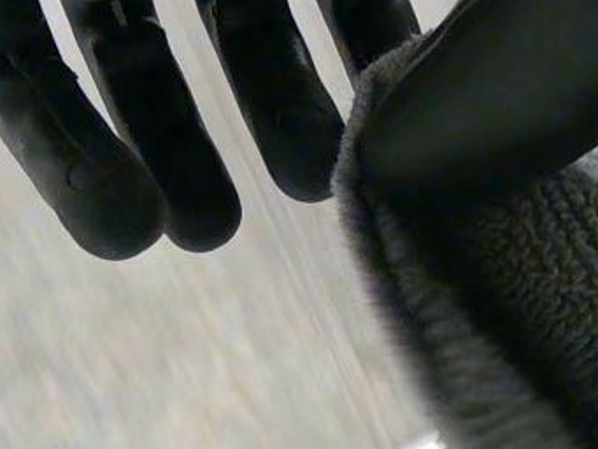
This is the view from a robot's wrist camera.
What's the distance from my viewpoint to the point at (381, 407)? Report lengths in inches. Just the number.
27.7

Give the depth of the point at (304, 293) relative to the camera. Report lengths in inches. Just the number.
27.3

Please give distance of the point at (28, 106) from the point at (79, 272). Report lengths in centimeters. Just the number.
54.4

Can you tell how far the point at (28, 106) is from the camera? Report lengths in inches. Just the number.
4.9

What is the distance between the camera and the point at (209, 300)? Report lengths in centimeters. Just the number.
66.9

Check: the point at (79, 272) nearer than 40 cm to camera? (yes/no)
no

